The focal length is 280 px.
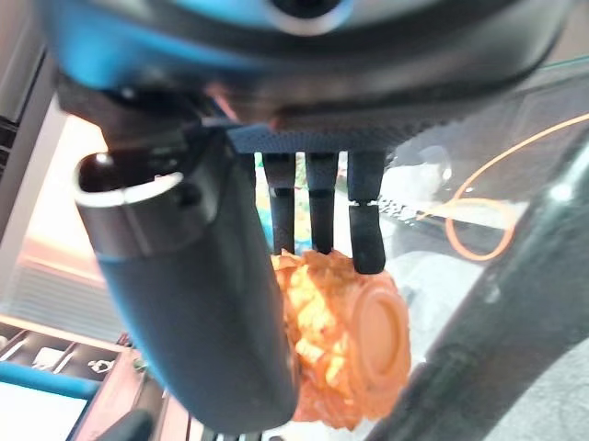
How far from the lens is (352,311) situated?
123 millimetres

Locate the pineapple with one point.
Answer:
[345, 353]

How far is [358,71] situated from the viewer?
4.3 centimetres

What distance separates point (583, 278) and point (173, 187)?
0.701 feet

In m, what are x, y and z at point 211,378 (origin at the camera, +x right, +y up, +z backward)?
(-0.018, -0.033, -0.061)

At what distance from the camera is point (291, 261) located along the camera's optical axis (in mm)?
141

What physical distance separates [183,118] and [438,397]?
0.24 meters

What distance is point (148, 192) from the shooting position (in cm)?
4.1

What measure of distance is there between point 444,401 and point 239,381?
19.7 cm

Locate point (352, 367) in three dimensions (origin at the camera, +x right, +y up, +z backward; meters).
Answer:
(0.024, -0.058, -0.113)

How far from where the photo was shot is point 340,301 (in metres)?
0.12

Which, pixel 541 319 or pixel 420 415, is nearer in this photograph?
pixel 541 319

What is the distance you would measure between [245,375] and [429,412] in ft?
0.67

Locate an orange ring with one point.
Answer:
(474, 231)

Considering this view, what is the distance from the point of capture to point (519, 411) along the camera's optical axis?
0.15 metres

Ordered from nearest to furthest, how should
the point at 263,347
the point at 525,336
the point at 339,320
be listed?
the point at 263,347 < the point at 339,320 < the point at 525,336

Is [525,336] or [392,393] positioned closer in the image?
[392,393]

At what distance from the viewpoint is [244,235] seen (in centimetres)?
5.3

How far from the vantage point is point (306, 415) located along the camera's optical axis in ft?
0.40
